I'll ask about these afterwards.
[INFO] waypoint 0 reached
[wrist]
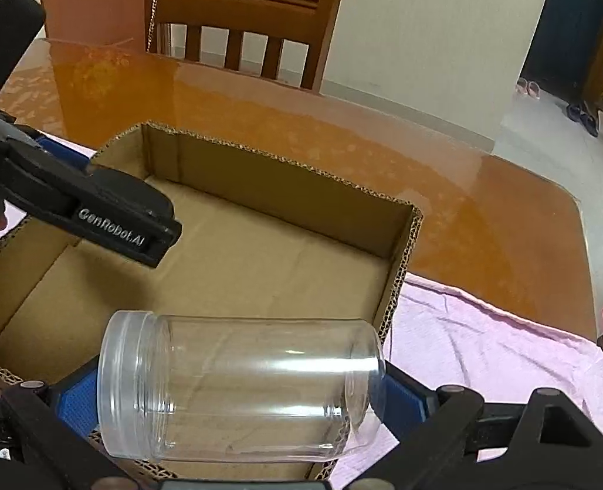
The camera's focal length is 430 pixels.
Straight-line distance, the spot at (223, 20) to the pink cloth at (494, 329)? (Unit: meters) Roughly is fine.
0.72 m

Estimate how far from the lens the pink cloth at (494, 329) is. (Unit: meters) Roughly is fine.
0.35 m

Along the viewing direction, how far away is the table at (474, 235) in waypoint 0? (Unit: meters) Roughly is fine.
0.43 m

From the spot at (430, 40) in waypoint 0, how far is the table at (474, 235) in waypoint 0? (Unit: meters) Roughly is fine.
1.70 m

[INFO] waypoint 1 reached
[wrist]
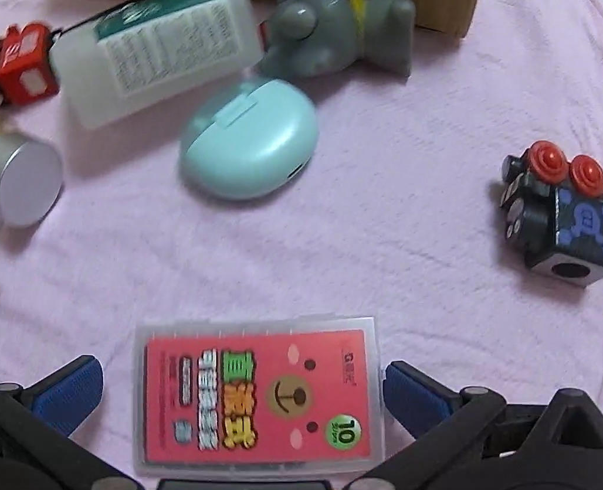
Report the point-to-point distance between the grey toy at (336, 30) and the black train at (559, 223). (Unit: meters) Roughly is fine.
0.12 m

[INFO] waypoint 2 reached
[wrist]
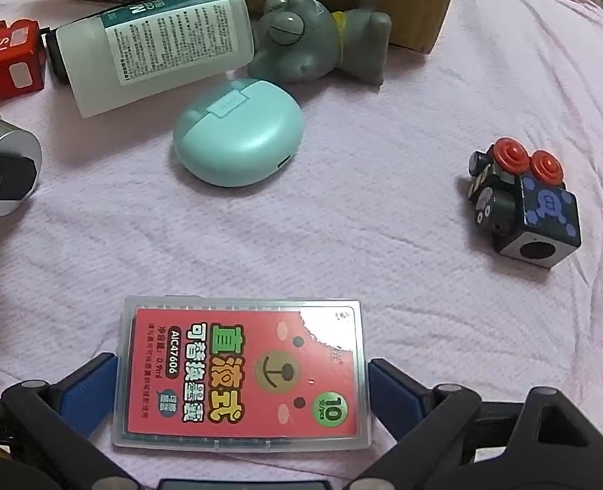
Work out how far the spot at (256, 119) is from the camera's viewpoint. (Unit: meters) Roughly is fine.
0.18 m

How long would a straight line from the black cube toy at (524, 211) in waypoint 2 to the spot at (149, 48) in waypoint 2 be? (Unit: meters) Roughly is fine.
0.17 m

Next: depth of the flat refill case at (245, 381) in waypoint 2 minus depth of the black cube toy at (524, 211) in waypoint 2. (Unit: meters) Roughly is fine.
-0.04 m

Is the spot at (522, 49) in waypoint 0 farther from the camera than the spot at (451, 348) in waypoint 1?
yes

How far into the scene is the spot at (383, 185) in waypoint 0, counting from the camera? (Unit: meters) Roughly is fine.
0.46 m

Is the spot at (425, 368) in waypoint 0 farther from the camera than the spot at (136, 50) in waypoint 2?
yes

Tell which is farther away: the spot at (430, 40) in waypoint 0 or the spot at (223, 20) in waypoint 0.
the spot at (430, 40) in waypoint 0

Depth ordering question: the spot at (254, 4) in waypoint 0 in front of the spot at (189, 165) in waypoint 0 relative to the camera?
no

